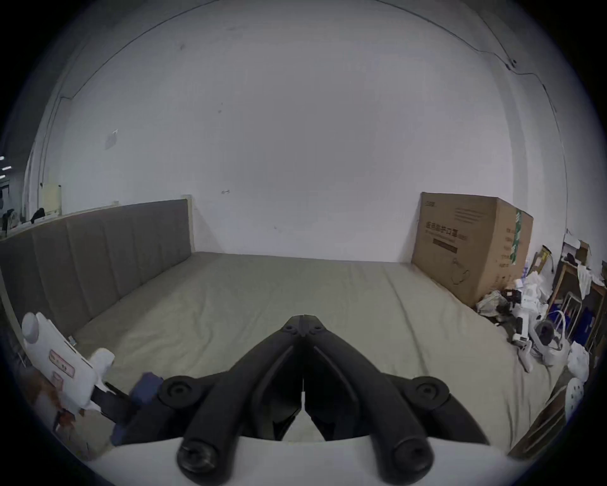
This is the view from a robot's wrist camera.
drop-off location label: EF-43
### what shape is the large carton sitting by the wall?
it's a rectangular box shape with straight edges.

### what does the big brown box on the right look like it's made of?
it looks like it's made of cardboard.

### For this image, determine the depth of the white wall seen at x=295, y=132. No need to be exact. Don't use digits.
nine hundred eight millimetres

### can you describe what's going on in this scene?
a black gripper is in the foreground, facing a wide flat surface covered in a wrinkled greenish-beige sheet, with a plain pale wall behind it. there's a grey padded panel along the left and a large brown box on the right. a pile of mixed items, including some white gear, sits near the right edge.

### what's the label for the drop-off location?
the drop-off location label is EF-43.

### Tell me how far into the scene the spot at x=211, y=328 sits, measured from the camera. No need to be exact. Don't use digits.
four hundred thirty millimetres

